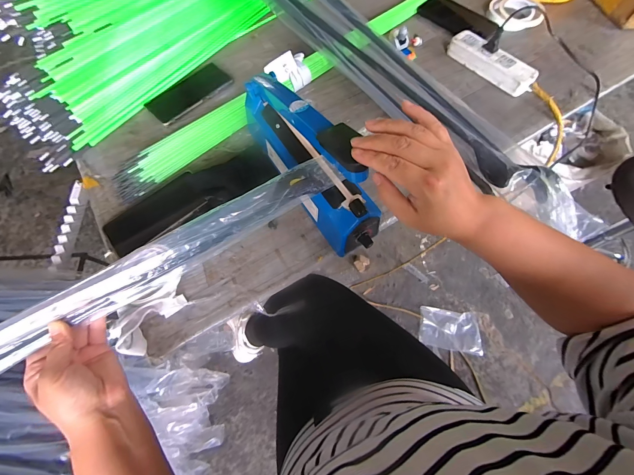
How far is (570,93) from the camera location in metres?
0.53

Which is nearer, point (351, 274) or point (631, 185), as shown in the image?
point (631, 185)

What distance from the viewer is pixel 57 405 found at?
0.857 ft

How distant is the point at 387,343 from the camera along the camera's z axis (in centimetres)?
55.0

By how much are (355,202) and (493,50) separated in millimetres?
448

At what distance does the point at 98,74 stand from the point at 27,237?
1218 millimetres

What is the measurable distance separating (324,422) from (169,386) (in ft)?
1.03

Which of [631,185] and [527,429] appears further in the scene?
[631,185]

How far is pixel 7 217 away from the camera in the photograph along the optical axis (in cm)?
137.2

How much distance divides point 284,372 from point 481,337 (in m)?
0.79

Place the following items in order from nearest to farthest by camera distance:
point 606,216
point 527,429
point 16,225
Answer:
1. point 527,429
2. point 606,216
3. point 16,225

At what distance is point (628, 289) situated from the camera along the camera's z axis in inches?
10.50

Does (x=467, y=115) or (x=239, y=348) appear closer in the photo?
(x=467, y=115)

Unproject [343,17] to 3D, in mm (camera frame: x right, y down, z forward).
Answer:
(54, -448, 590)

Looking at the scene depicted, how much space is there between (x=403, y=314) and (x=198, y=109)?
0.97 m

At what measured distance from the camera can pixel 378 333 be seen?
55.8 centimetres

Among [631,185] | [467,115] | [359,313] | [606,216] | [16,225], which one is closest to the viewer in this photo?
[467,115]

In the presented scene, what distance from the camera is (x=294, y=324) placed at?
590 mm

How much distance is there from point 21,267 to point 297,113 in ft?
5.21

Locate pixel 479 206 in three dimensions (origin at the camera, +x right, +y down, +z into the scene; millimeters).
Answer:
(154, -29, 276)

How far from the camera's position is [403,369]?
53.1 centimetres

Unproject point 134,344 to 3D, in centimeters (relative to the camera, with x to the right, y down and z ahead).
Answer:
(-23.8, 14.0, 37.9)

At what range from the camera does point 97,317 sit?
1.019 ft
